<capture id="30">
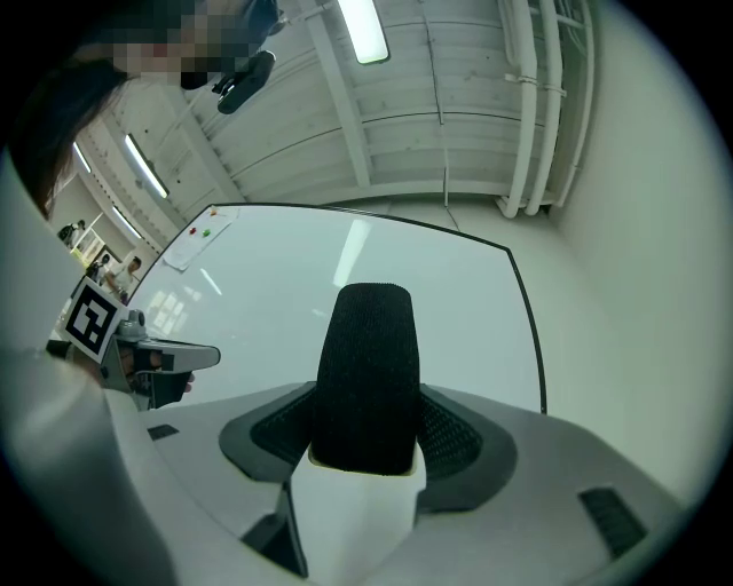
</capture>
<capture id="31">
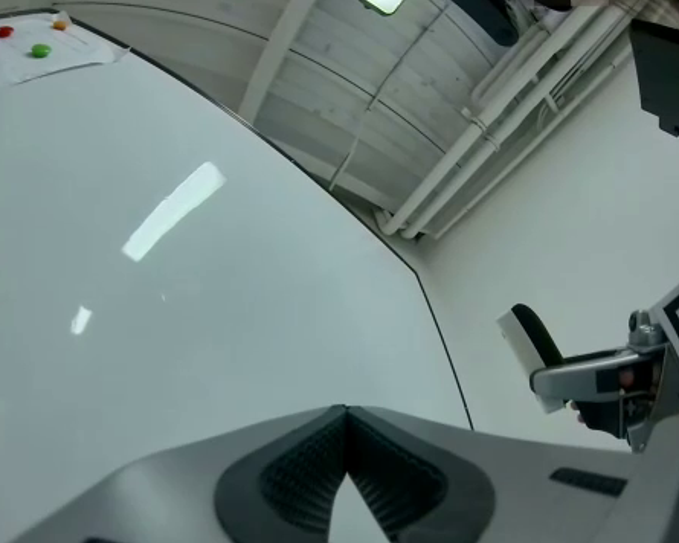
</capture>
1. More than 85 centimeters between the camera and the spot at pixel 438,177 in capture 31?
Yep
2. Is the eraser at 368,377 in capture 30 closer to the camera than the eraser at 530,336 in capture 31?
Yep
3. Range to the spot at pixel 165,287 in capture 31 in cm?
15.3 centimeters
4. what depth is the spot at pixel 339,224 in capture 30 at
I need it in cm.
48.3 centimeters
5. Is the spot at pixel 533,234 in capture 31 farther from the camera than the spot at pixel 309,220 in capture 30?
Yep
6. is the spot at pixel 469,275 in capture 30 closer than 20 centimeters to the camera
Nope
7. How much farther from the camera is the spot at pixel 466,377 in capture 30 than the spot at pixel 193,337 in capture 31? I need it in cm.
13.3 centimeters
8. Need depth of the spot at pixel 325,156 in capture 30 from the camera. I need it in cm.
131.8 centimeters
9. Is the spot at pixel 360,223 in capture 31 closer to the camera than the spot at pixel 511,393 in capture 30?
Nope
